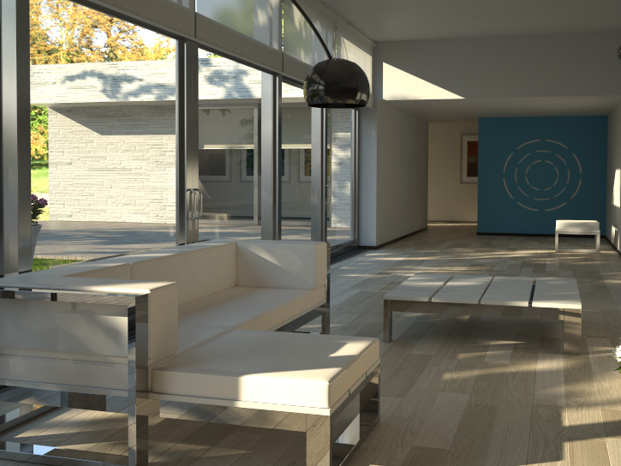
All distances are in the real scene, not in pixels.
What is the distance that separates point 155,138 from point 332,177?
4976mm

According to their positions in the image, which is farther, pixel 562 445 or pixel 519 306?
pixel 519 306

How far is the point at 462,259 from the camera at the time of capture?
9844 mm

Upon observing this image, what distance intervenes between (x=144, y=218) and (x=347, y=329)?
1.59m

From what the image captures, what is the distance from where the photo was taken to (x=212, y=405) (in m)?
2.73

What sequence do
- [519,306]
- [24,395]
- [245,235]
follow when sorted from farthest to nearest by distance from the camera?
1. [245,235]
2. [519,306]
3. [24,395]

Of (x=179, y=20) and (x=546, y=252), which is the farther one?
(x=546, y=252)

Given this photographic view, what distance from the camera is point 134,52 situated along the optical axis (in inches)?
196

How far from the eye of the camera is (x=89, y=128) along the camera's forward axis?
4.54 m

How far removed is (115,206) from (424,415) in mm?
2442

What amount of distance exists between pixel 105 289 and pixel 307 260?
1.97m

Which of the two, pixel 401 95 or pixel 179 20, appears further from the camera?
pixel 401 95

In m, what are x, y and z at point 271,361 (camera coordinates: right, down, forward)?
(-0.14, 0.48, 2.88)

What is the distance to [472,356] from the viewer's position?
453 centimetres

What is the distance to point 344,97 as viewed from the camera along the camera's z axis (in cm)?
307

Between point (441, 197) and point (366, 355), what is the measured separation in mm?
15349

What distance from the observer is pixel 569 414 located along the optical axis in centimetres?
343

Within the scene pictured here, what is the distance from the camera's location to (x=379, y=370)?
10.9ft

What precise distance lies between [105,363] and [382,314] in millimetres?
3313

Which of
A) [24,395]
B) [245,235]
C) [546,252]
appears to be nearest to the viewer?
[24,395]

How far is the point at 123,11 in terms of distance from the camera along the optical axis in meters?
4.69

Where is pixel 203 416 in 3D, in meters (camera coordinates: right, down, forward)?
(-0.38, 0.65, 2.75)

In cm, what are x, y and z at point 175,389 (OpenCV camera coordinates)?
(-49, 56, 279)
